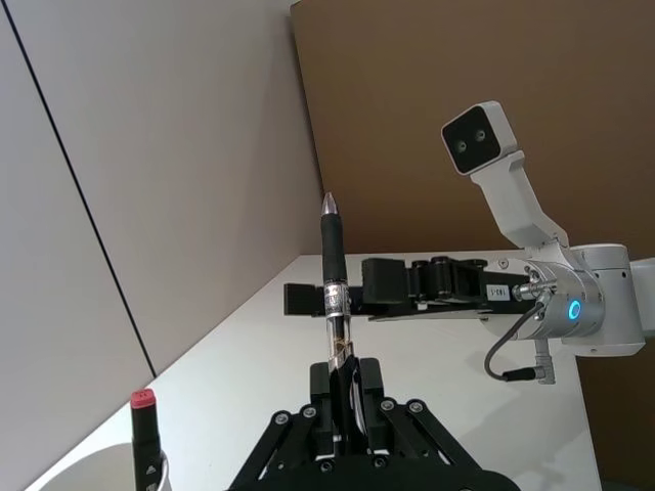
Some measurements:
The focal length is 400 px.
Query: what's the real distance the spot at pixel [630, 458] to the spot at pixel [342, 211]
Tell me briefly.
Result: ~774 mm
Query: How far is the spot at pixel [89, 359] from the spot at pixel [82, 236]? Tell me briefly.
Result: 142 mm
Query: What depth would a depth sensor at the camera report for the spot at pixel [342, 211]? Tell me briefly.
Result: Somewhere near 920 mm.
